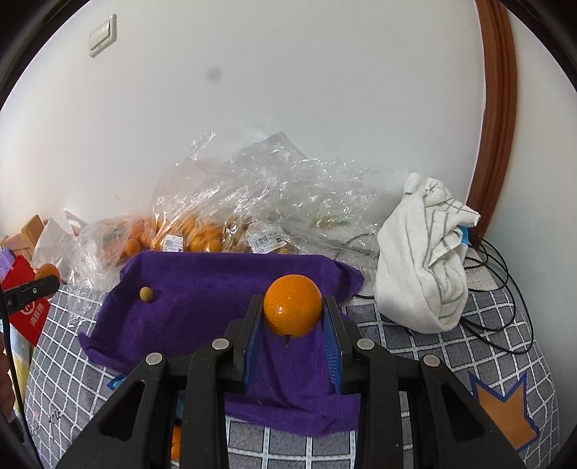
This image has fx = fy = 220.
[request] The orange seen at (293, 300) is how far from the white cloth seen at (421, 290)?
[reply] 176 mm.
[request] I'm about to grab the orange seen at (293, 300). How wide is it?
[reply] 29 mm.
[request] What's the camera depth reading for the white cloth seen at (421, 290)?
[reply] 209 mm.
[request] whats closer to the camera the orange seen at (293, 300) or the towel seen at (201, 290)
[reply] The orange.
